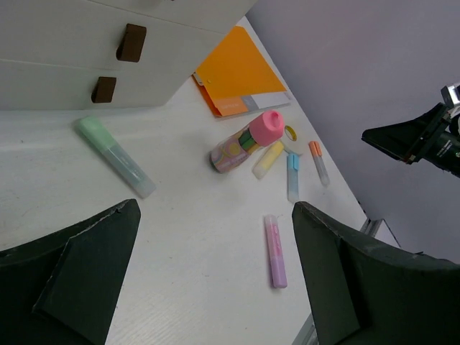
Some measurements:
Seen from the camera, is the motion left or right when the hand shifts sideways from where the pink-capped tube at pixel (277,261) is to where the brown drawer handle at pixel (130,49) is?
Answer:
left
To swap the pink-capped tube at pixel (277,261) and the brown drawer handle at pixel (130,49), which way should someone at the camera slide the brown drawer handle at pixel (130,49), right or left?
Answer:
right
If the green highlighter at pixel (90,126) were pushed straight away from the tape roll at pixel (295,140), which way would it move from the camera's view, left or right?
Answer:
left
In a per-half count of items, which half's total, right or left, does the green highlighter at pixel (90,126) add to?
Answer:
left
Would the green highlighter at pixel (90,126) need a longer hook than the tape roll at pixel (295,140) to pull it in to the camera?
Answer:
no
